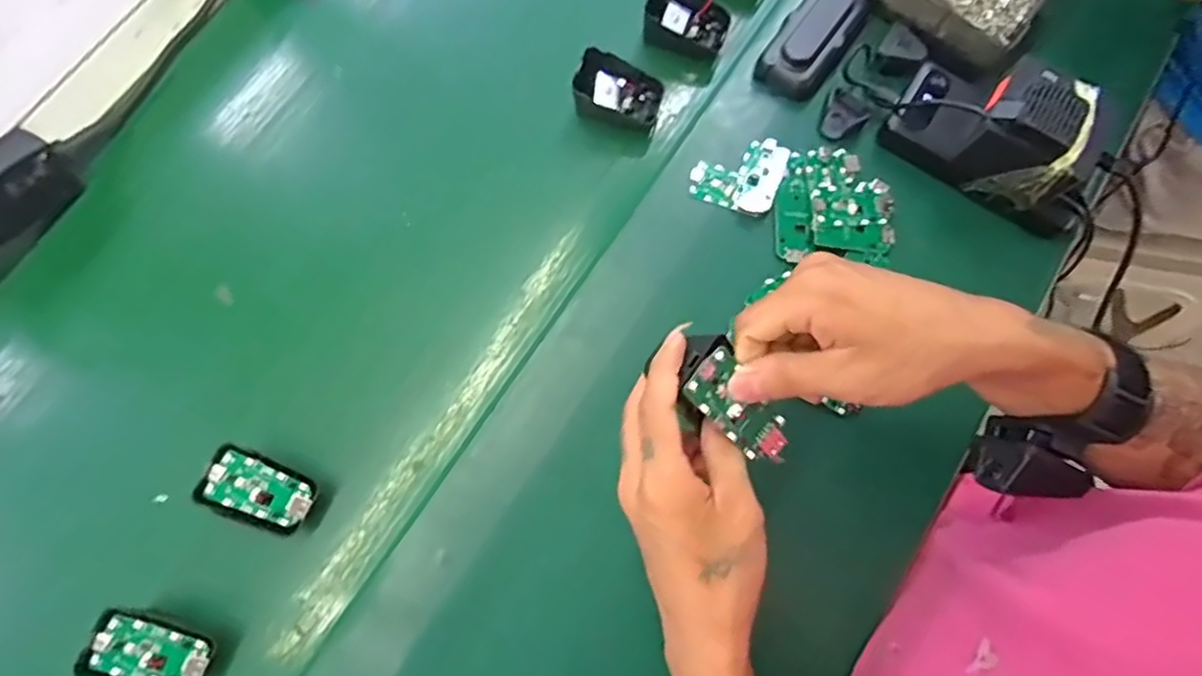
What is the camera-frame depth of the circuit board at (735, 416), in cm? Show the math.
Edges: (687, 338), (777, 463)
Real span across the view ≈ 7.9 cm
Span in pixels = √((777 − 687)² + (463 − 338)²) = 154 px
Focal length ≈ 640 px
Distance from the camera = focal length × real span / span in pixels = 640 × 7.9 / 154 = 32.8 cm
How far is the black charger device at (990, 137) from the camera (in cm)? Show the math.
Edges: (888, 116), (1074, 222)
Real span across the view ≈ 15.4 cm
Span in pixels = √((1074 − 888)² + (222 − 116)²) = 214 px
Distance from the camera = focal length × real span / span in pixels = 640 × 15.4 / 214 = 46.1 cm
